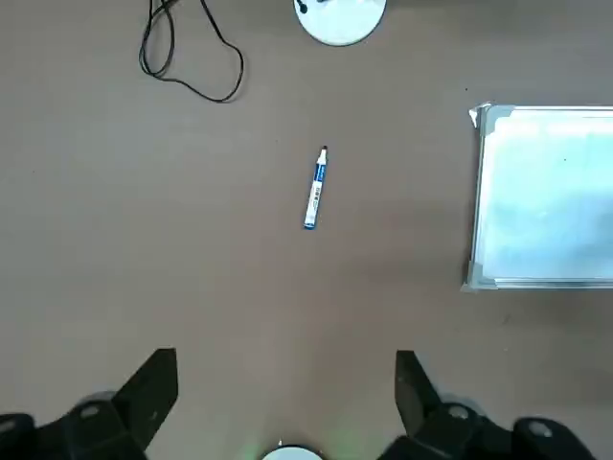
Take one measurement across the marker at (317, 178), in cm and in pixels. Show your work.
Real size ≈ 13.6 cm
Edges: (308, 229), (324, 146)
Size in pixels = √((324 - 308)² + (229 - 146)²) = 85 px
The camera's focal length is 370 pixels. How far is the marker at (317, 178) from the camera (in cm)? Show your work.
Depth = focal length · real size / size in pixels = 370 · 13.6 / 85 = 59.2 cm
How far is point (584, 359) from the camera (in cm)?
65.6
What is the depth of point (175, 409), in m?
0.687
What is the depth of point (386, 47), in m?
0.570
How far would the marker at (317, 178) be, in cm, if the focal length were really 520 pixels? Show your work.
Depth = focal length · real size / size in pixels = 520 · 13.6 / 85 = 83.2 cm
